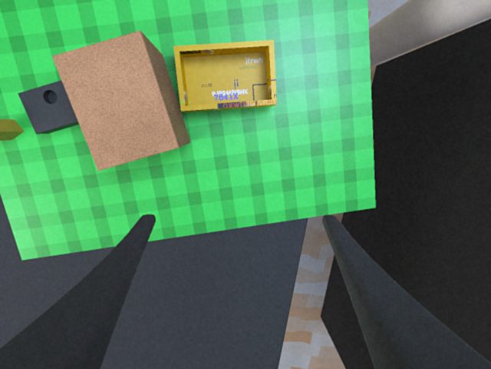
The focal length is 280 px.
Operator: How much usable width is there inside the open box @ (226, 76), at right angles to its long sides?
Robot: About 6.4 cm
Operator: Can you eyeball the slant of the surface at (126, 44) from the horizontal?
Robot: About 0 degrees
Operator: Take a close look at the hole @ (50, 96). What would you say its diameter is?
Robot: About 1.7 cm
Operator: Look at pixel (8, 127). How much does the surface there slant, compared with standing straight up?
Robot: About 0 degrees
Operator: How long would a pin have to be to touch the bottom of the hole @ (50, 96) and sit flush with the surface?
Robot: About 1.1 cm
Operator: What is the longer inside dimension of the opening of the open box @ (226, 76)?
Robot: About 11.1 cm
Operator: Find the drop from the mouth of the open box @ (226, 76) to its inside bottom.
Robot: About 3.2 cm
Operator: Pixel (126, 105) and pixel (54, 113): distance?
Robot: About 13.7 cm
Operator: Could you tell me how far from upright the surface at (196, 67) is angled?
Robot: About 90 degrees
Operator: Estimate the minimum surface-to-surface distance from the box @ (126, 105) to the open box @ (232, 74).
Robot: About 0.5 cm
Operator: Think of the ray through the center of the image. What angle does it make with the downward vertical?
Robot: About 12 degrees
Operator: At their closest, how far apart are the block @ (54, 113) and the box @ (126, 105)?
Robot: About 3.0 cm
